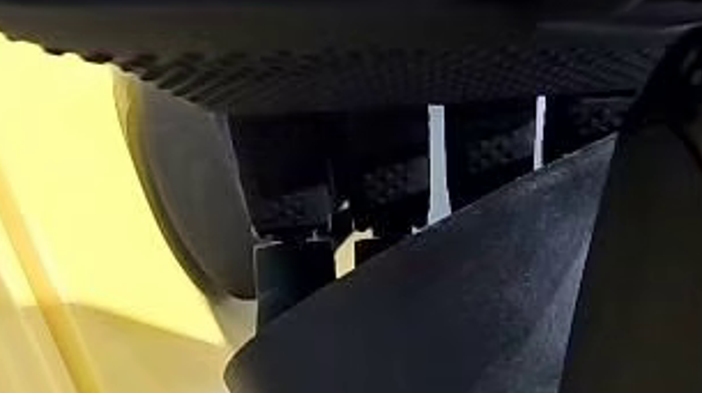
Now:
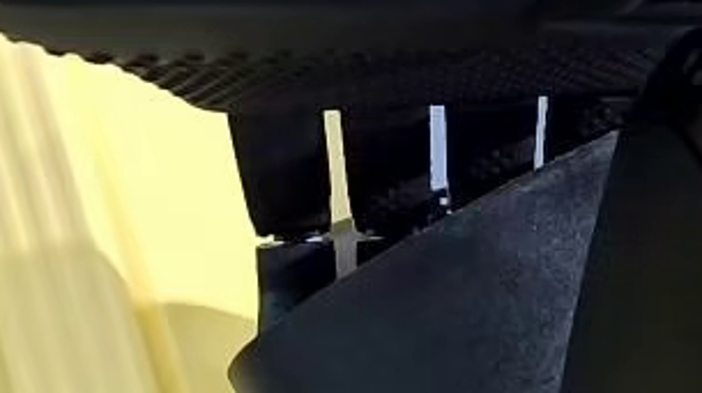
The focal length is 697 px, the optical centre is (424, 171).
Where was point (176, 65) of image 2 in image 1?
on the gripper
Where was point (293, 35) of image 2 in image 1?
on the gripper
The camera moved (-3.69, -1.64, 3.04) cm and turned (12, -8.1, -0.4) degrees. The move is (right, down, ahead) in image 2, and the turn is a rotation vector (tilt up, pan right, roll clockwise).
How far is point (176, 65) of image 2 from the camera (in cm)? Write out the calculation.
Match in image 1: it moves with the camera, so can't triangulate
Estimated depth ≈ 7.8 cm
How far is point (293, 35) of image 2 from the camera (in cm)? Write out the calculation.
Match in image 1: it moves with the camera, so can't triangulate
Estimated depth ≈ 7.3 cm
